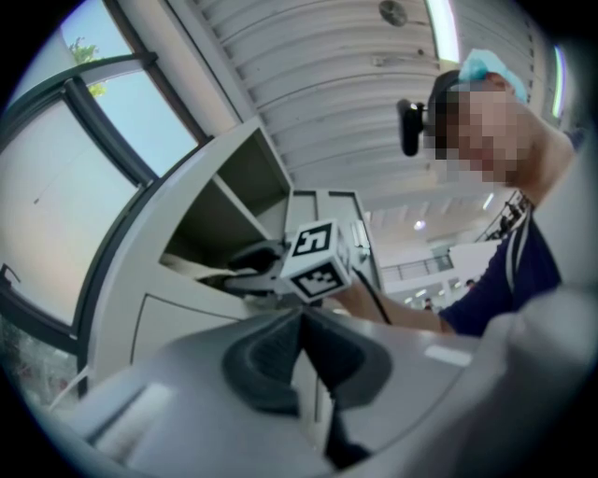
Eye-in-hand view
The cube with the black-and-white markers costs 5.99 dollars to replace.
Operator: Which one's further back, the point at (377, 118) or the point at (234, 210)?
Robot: The point at (377, 118).
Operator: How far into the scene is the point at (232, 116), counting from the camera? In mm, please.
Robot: 810 mm.
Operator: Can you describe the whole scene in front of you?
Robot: Through a round fisheye view, I see a pale cabinet with open compartments beside a dark-framed window, under a ribbed white ceiling with lights. A person with a blurred face, in a dark blue top, is on the right, reaching toward the cabinet. A second dark gripper with a cube of black-and-white markers is near the open compartments, and my own dark jaws are in the foreground.
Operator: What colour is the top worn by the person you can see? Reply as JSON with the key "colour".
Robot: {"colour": "dark blue"}
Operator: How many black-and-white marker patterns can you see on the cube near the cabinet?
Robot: Two marker patterns
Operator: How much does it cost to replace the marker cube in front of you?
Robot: 5.99 dollars
